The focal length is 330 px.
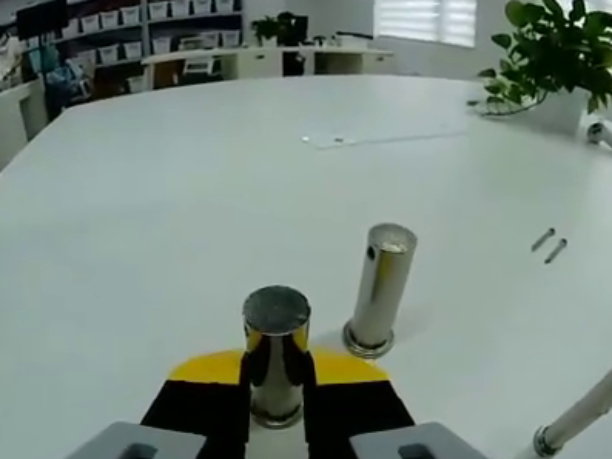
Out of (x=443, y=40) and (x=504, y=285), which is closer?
(x=504, y=285)

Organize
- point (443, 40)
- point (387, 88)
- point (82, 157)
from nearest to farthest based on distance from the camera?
point (82, 157), point (387, 88), point (443, 40)

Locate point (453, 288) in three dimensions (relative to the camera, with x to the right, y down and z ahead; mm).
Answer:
(95, 38, 192)

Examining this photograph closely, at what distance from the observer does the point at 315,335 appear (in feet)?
0.534

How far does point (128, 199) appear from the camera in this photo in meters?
0.269

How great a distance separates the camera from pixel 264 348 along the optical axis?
0.095 meters

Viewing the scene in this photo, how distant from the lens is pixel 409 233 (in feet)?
0.420

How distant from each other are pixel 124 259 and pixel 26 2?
571.8cm

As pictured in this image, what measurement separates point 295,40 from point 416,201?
3.480 metres

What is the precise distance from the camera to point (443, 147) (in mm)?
415

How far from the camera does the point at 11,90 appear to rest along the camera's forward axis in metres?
1.984

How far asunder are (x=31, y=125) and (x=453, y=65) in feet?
14.158

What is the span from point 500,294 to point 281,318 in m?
0.163

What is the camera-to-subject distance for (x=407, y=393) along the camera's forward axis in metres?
0.134

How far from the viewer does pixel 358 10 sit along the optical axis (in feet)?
12.430

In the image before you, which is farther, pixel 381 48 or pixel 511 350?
pixel 381 48

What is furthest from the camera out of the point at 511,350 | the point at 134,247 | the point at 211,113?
the point at 211,113

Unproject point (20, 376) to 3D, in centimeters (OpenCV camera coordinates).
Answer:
(-14.7, 8.3, 11.0)

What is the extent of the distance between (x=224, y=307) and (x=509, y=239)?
0.226m

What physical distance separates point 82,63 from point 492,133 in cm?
509.4

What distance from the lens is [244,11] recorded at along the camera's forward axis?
13.505ft

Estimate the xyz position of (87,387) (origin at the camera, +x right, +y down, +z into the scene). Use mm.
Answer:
(-103, 79, 119)

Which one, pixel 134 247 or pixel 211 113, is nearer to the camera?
pixel 134 247
